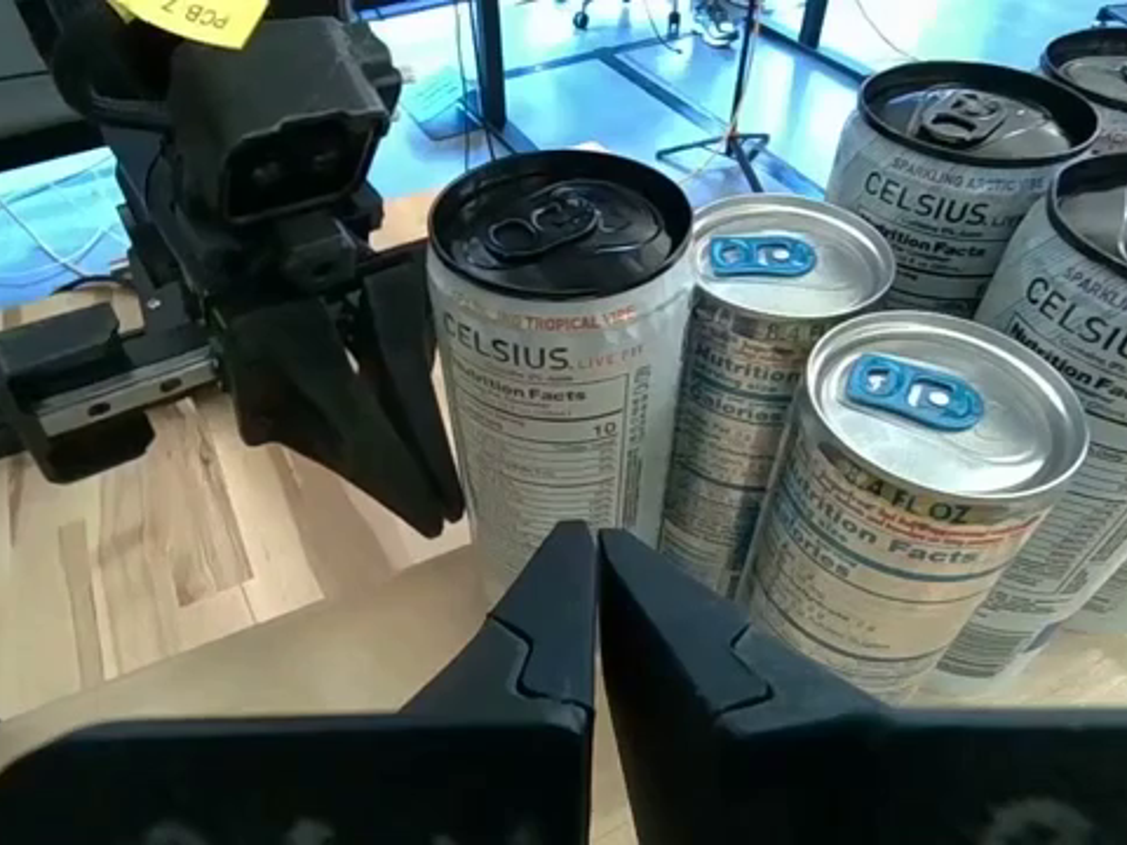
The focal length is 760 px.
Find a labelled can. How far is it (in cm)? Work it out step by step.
Location: (933, 454)
Endpoints: (792, 424), (1009, 560)
Size in pixels = sqrt((1009 - 792)^2 + (560 - 424)^2) = 256 px
Physical size ≈ 4.8 cm
Distance = focal length * physical size / size in pixels = 760 * 4.8 / 256 = 14.2 cm
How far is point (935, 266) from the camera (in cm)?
18.2
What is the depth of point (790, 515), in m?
0.170
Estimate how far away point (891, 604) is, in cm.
16.0
